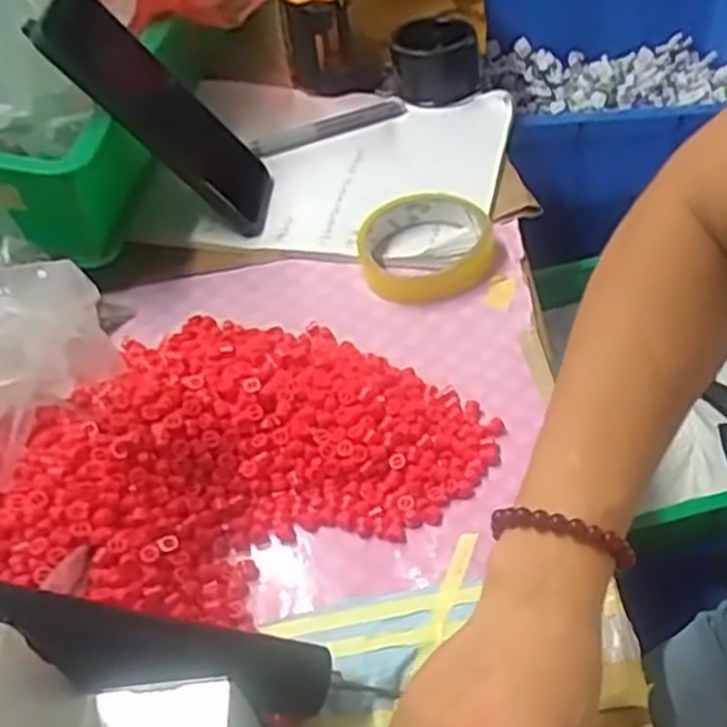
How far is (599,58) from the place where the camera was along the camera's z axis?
140.1cm

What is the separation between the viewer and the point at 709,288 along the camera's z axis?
0.335 meters

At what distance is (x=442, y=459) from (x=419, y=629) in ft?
0.351

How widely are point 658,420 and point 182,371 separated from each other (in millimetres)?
309

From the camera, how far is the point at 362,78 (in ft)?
2.725

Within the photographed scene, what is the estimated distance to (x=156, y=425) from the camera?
50.7cm

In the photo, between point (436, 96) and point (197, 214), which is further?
point (436, 96)

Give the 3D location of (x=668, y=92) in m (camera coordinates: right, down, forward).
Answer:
(0.481, -0.414, 1.331)

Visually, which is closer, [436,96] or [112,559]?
[112,559]

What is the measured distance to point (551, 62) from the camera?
4.605 feet

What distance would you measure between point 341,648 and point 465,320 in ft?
0.833

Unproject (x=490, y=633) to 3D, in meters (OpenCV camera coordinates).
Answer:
(0.048, 0.104, 0.306)

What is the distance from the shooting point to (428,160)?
29.33 inches

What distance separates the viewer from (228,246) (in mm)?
677

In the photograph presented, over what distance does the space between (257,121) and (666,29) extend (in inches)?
36.22

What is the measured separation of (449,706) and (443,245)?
0.392 meters

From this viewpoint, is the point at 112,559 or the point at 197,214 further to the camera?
the point at 197,214

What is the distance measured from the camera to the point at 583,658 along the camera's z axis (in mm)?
289

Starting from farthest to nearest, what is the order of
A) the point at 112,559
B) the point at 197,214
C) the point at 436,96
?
1. the point at 436,96
2. the point at 197,214
3. the point at 112,559

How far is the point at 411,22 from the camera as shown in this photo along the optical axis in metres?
0.798

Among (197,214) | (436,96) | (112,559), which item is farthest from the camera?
(436,96)

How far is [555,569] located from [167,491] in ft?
0.836

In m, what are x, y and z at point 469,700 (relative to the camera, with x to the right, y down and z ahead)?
(0.038, 0.124, 0.287)
